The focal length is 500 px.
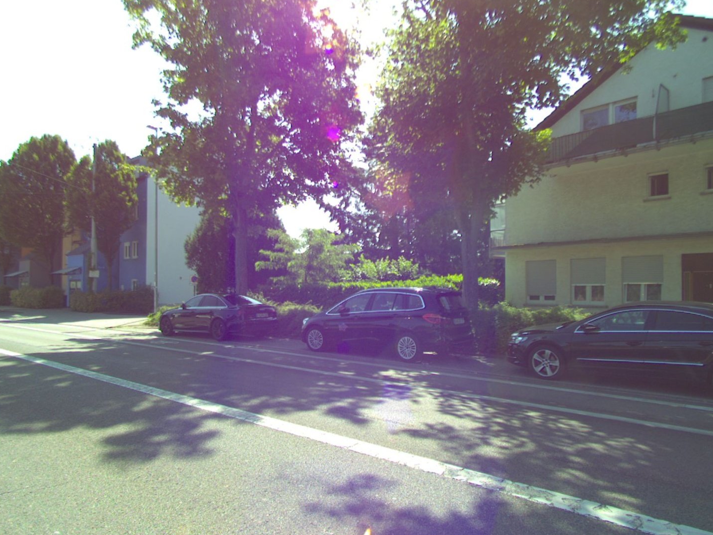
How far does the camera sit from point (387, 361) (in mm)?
11077

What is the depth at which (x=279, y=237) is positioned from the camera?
24.1 metres

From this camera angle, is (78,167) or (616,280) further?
(78,167)

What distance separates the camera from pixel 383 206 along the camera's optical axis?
117 ft

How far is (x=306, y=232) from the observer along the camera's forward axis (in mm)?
22532

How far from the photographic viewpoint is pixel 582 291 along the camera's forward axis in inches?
750

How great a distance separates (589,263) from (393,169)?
959cm

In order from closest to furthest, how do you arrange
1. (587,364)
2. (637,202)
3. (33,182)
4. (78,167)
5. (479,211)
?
(587,364), (479,211), (637,202), (78,167), (33,182)

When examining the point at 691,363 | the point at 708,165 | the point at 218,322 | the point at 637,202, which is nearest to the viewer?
the point at 691,363

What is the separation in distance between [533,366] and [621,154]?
34.9ft

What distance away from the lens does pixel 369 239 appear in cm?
3904

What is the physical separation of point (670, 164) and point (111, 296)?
1194 inches

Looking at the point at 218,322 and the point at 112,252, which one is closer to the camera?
the point at 218,322

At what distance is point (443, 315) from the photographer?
10.7 m

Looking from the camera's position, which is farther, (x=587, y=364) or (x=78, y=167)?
(x=78, y=167)

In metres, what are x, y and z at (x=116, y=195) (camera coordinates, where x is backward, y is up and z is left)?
(-30.97, 4.46, 15.30)

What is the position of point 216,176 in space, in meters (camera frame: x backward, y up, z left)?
(-16.50, 2.97, 4.73)

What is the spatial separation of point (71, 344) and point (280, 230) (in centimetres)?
1453

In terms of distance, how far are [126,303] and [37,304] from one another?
9.13 m

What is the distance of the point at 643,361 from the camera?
809 cm

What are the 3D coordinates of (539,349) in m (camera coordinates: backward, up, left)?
(-9.06, -1.44, -3.29)

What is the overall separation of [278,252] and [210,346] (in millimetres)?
12909

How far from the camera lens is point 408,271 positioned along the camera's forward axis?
25756 millimetres
